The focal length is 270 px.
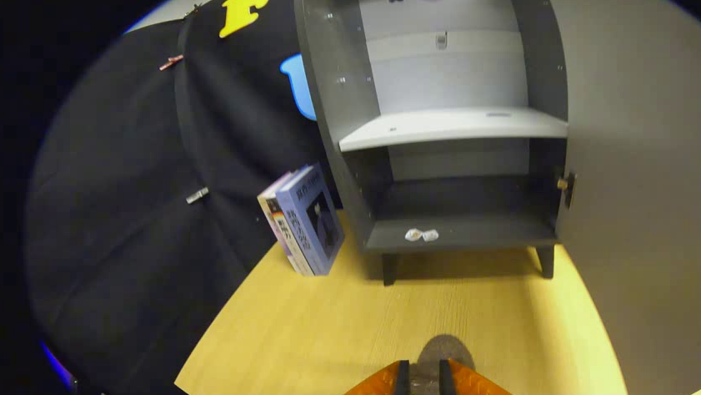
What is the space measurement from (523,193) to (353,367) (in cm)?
51.9

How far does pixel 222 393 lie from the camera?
362mm

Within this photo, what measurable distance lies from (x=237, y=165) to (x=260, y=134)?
18.5 cm

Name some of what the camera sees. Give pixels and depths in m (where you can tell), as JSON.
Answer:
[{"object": "dark bottom shelf", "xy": [468, 230], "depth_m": 0.431}, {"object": "black cloth wall", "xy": [132, 215]}, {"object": "dark grey shoe cabinet", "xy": [338, 98], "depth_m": 0.410}, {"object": "brownish-grey shoe", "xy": [438, 355]}, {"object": "yellowish wood-grain tabletop", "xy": [317, 331], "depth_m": 0.460}]

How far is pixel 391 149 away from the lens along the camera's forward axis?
0.678 m

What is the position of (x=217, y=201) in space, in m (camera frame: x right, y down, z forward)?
(-0.537, -0.009, 1.013)

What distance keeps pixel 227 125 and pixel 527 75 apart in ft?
2.952

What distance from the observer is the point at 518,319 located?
0.348 m

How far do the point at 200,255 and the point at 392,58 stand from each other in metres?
0.965

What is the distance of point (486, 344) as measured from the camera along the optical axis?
0.328 meters

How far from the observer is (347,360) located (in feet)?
1.257

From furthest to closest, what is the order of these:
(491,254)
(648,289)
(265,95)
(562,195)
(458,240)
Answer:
(265,95)
(491,254)
(458,240)
(562,195)
(648,289)

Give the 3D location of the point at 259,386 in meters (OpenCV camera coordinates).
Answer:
(-0.199, 0.367, 0.368)

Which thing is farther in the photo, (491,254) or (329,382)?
(491,254)

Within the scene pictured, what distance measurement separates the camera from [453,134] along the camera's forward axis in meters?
0.343

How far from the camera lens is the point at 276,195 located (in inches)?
21.28

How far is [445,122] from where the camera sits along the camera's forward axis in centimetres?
39.7

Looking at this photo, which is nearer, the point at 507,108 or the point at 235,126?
the point at 507,108
